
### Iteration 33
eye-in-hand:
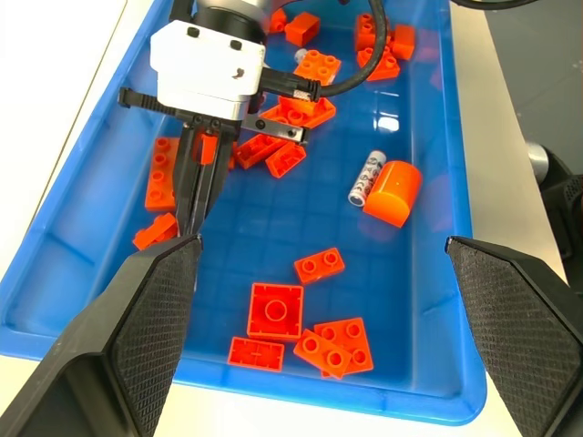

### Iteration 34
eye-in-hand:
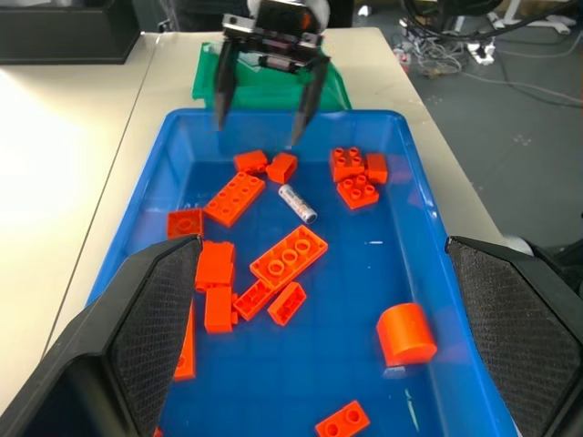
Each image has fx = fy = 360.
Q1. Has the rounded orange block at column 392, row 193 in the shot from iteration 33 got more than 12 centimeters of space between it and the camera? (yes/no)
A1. Yes.

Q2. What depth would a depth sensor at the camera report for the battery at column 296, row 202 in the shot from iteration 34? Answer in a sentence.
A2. It's 32.3 centimeters away.

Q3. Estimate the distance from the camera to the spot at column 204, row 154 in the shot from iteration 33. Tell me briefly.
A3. 21.2 centimeters.

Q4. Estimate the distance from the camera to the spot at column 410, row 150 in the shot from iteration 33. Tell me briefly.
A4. Estimated at 28.4 centimeters.

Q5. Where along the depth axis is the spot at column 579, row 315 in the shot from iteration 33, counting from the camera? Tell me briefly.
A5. Roughly 6.1 centimeters.

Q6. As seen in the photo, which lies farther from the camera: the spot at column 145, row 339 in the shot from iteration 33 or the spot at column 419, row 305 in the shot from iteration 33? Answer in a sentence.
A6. The spot at column 419, row 305 in the shot from iteration 33 sits farther back.

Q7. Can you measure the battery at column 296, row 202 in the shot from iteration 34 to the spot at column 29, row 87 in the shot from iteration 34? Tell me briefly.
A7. Looks like 43.9 centimeters.

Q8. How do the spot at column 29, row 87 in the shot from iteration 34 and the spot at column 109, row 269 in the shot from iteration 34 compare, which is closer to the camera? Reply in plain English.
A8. The spot at column 109, row 269 in the shot from iteration 34, it seems.

